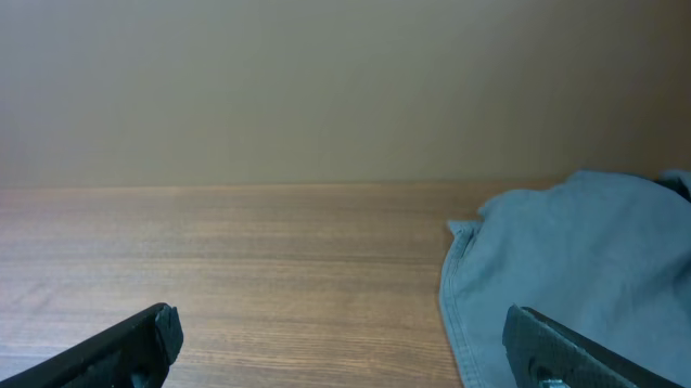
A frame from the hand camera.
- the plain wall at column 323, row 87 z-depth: 21.7 in
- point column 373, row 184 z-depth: 24.5 in
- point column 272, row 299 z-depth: 14.8 in
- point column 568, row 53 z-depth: 19.6 in
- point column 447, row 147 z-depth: 22.8 in
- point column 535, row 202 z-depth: 15.9 in
